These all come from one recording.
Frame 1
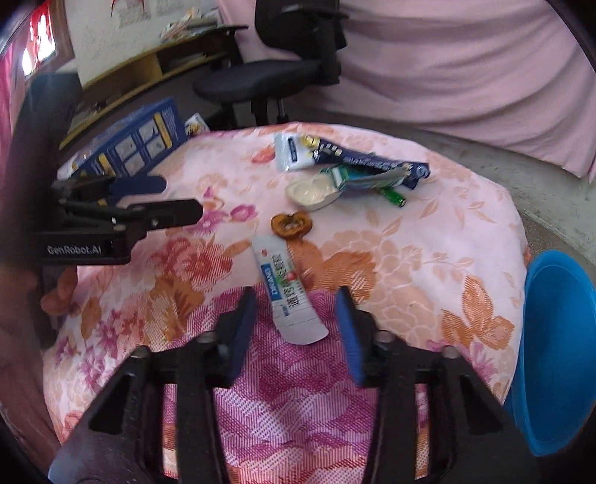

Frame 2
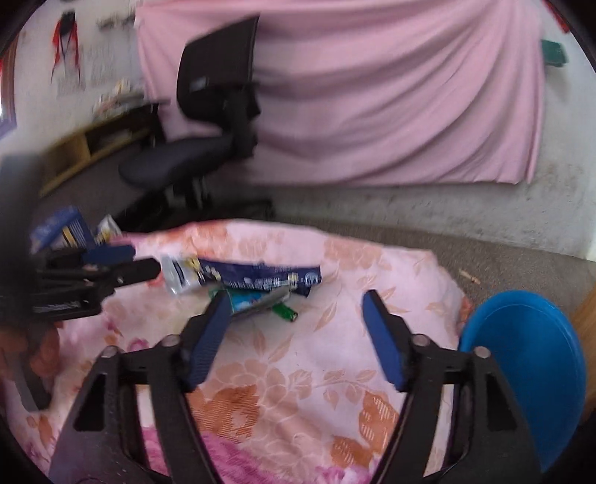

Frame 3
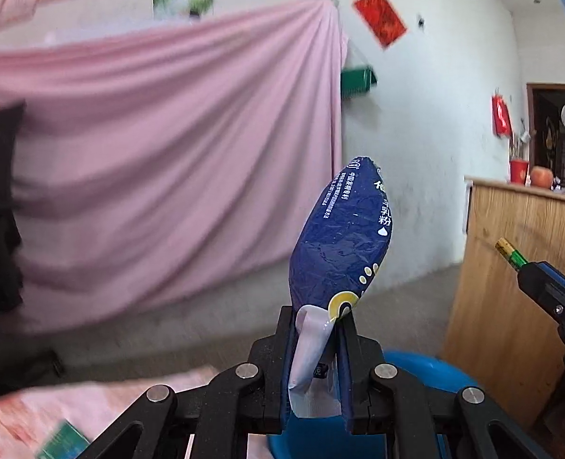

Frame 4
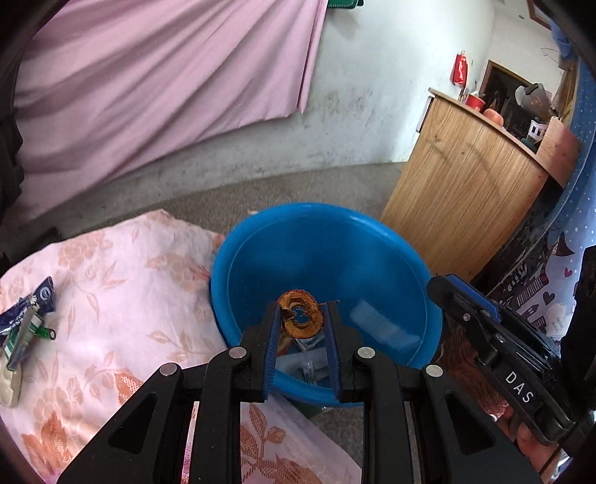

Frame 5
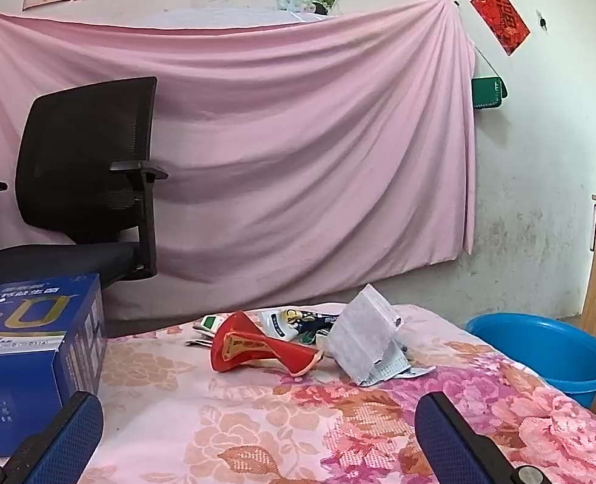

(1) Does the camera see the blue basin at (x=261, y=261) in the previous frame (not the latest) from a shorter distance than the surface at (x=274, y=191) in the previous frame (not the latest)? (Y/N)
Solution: Y
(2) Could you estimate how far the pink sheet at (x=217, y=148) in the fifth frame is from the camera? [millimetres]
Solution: 1138 millimetres
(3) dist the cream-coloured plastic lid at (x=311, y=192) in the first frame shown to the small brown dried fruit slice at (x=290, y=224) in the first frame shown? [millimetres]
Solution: 37 millimetres
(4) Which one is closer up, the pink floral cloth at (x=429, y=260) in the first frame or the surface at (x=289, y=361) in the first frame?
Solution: the surface at (x=289, y=361) in the first frame
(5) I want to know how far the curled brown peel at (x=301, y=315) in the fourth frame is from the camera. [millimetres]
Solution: 132 millimetres
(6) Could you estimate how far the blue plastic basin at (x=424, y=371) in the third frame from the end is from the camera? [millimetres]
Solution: 344 millimetres
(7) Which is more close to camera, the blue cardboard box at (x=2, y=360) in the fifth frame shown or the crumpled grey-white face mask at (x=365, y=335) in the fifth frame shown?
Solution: the blue cardboard box
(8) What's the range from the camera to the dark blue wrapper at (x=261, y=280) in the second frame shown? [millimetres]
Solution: 190 millimetres
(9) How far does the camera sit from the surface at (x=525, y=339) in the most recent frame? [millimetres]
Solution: 583 millimetres
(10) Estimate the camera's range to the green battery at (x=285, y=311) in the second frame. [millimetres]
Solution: 191 millimetres
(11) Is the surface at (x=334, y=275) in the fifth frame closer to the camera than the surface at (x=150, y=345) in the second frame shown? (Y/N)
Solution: N
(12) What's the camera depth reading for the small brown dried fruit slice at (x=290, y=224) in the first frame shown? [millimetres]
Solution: 164 millimetres
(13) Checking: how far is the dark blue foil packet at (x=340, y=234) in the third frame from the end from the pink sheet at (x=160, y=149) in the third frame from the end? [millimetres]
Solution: 901 millimetres
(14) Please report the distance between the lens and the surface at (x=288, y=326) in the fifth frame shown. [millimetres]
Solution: 403 millimetres
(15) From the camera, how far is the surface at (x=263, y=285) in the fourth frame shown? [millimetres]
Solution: 353 millimetres
